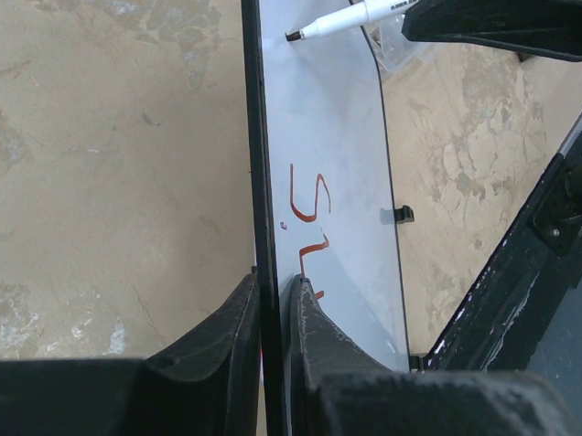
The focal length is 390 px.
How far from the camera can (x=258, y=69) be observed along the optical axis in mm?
141

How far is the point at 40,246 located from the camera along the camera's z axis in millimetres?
312

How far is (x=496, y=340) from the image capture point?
17.57 inches

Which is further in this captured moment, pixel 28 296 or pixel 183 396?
pixel 28 296

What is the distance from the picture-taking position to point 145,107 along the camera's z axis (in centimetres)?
35.6

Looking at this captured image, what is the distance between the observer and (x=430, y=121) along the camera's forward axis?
466mm

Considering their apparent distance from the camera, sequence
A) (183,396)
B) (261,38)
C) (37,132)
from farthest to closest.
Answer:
(37,132) > (261,38) > (183,396)

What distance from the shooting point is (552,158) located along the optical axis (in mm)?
532

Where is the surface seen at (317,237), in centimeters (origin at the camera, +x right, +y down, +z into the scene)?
(1.2, 0.9, 17.8)

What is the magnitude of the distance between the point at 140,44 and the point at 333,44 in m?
0.218

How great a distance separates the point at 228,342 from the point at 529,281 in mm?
502

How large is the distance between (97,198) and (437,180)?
358 millimetres

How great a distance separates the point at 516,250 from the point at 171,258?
16.00 inches

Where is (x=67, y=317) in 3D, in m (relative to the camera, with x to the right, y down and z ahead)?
(-0.177, 0.079, 0.311)

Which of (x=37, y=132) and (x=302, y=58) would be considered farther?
(x=37, y=132)

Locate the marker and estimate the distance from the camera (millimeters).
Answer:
(353, 17), 167 millimeters

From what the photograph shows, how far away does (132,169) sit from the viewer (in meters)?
0.344

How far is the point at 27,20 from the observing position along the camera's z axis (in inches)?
13.15
